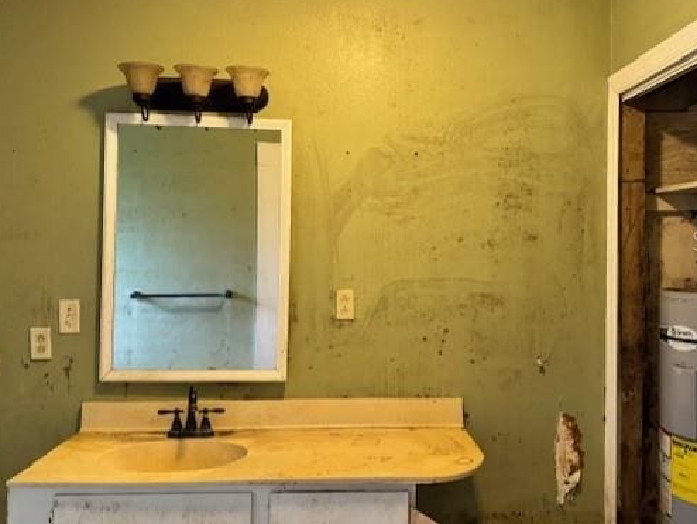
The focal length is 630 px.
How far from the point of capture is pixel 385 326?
2195 mm

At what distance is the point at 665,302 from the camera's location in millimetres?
2010

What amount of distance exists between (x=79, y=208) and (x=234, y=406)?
2.79 feet

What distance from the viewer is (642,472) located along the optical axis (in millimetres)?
2137

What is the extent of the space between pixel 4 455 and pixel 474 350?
1.62 m

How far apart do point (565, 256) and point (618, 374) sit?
44 cm

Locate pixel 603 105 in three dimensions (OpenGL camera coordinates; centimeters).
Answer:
(91, 56, -218)

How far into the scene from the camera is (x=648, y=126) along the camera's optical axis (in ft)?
6.99

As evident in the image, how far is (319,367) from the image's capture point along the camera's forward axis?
219 centimetres

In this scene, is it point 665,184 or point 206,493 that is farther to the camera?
point 665,184

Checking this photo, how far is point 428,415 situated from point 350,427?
27 cm

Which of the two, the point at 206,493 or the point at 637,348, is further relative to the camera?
the point at 637,348

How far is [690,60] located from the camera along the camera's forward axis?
165 centimetres

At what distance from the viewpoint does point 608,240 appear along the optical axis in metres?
2.16

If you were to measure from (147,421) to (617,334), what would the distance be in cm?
162

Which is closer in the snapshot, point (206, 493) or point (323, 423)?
point (206, 493)

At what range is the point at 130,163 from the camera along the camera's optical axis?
2.14 m

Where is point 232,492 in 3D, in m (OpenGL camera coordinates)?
(-0.31, -0.61, -1.71)

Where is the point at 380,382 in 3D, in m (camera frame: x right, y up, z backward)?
(0.11, -0.42, -2.19)

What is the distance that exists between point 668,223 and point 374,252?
103 cm

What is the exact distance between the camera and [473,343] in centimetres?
220
